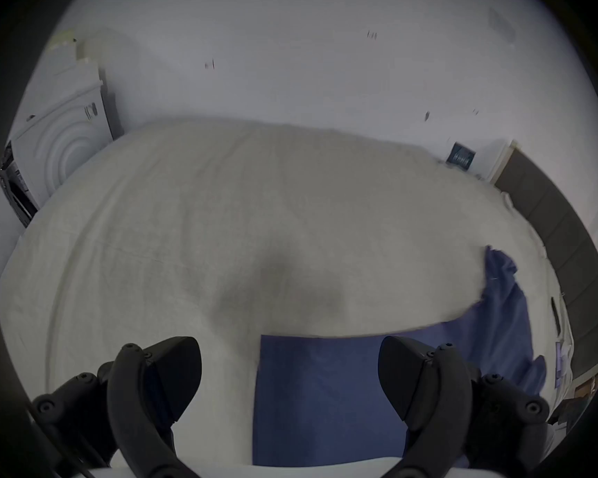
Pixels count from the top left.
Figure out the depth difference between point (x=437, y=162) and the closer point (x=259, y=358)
514 mm

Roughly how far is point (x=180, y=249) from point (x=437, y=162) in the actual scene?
972 mm

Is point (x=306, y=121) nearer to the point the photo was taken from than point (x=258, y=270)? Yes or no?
no

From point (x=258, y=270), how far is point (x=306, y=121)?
760 mm

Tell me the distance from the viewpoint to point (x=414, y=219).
367 mm

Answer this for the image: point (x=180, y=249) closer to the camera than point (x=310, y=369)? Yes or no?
no

